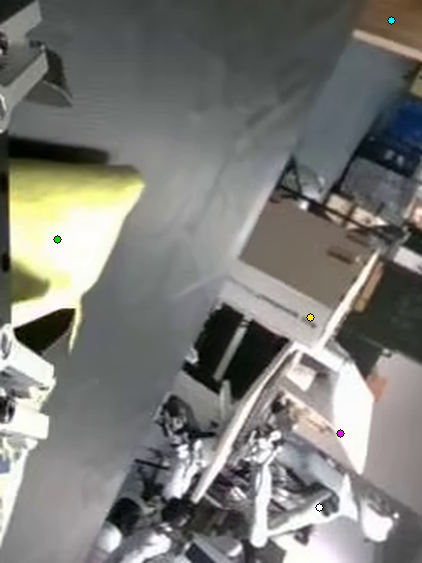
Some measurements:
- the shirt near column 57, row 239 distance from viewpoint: 0.23 meters
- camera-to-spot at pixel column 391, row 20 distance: 0.98 meters
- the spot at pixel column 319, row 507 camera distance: 2.81 meters
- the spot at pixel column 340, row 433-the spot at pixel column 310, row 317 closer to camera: the spot at pixel column 310, row 317
